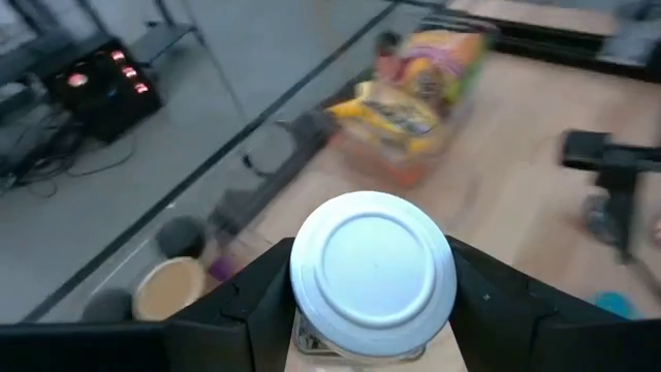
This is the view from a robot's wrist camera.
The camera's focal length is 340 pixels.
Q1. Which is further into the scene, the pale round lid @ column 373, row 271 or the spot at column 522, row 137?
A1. The spot at column 522, row 137 sits farther back.

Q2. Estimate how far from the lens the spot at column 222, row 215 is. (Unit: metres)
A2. Somewhere near 0.420 m.

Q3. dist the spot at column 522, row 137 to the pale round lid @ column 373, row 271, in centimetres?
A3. That's roughly 46.9 cm.

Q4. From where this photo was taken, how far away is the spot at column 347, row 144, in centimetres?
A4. Close to 43.9 cm.

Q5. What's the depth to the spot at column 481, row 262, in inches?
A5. Its depth is about 3.3 in.

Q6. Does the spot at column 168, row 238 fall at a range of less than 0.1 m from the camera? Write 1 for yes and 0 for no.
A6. 0

